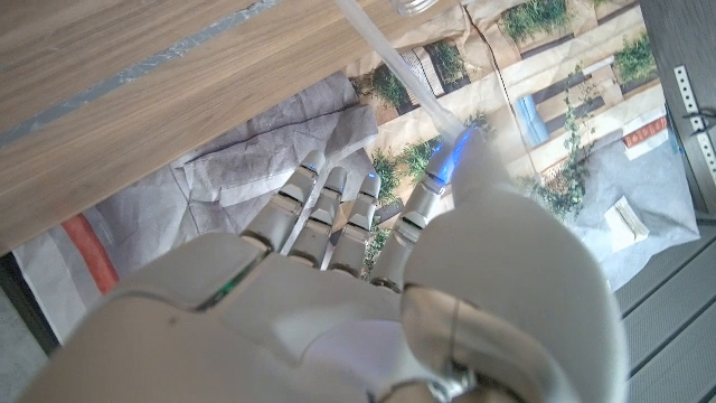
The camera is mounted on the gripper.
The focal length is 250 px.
Q1. How far away from the viewer does the surface at (229,219) sit (centimeters)?
A1. 54.5 centimetres

Q2. Give me the range from the camera to the surface at (149,99). (in centimeters)
A2. 33.5 centimetres

Q3. How do the surface at (124,254) and the surface at (612,217) compare, which is closer to the camera?
A3. the surface at (124,254)

